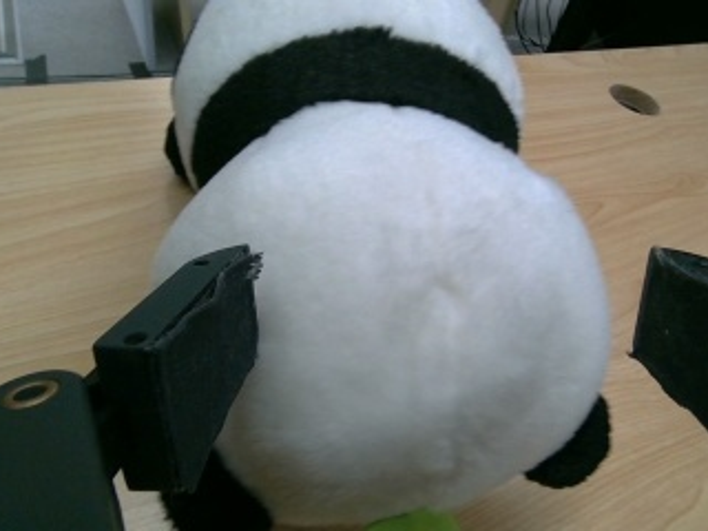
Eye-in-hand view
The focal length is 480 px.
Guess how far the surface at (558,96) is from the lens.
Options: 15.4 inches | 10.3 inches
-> 15.4 inches
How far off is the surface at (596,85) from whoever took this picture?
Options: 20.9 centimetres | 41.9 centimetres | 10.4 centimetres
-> 41.9 centimetres
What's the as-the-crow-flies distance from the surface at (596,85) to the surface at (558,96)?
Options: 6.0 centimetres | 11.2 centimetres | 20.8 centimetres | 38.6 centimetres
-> 6.0 centimetres
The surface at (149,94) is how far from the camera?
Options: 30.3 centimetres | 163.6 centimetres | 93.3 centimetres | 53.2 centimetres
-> 30.3 centimetres
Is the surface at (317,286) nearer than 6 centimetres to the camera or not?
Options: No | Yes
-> No
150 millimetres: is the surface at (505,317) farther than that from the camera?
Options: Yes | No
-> No
